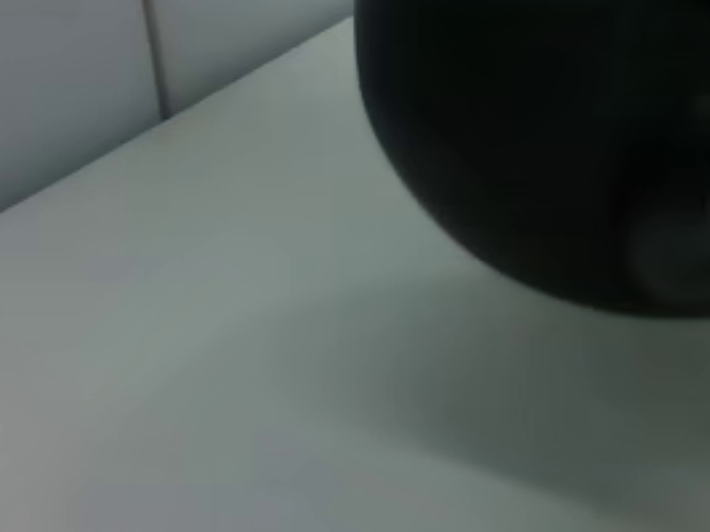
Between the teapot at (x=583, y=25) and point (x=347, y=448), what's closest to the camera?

the teapot at (x=583, y=25)

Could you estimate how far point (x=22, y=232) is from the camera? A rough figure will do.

476 mm

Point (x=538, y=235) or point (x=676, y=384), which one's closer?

point (x=538, y=235)

